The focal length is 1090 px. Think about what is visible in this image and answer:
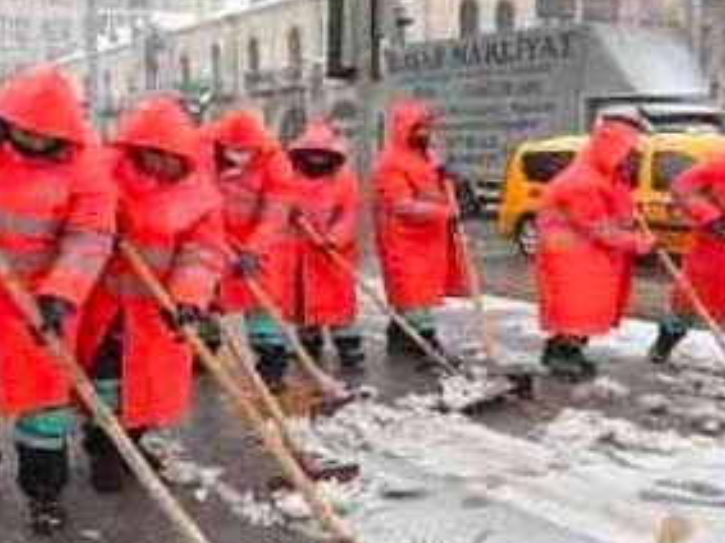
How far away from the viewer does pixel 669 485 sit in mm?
4899

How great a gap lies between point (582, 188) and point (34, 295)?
378 centimetres

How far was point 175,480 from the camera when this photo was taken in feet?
15.6

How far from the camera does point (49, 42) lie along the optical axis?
73723mm

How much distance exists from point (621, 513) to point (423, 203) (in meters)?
2.89

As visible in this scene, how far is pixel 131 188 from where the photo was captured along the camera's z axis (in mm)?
4554

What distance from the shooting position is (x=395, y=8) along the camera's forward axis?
11081 mm

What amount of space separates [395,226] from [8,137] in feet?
11.0

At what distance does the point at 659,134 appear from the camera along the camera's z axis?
1398cm

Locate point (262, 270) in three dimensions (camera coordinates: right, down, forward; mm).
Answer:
(-615, -8, 6640)

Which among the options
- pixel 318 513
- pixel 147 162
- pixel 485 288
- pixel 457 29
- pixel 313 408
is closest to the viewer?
pixel 318 513

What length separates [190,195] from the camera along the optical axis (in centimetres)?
450

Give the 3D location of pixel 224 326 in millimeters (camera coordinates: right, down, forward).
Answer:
(-663, 262, 5171)

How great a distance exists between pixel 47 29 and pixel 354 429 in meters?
74.3

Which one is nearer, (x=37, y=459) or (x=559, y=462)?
(x=37, y=459)

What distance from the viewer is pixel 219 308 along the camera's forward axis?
590 cm

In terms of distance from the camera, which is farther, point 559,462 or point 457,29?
point 457,29

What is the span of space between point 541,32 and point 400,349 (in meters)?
11.0

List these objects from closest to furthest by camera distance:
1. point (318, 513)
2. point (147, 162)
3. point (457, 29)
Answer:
point (318, 513), point (147, 162), point (457, 29)

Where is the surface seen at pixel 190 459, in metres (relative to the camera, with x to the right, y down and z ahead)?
(-0.81, 0.89, 5.11)

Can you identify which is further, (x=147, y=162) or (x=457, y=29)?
(x=457, y=29)

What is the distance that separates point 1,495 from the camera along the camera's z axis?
449cm

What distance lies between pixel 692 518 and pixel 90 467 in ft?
8.27
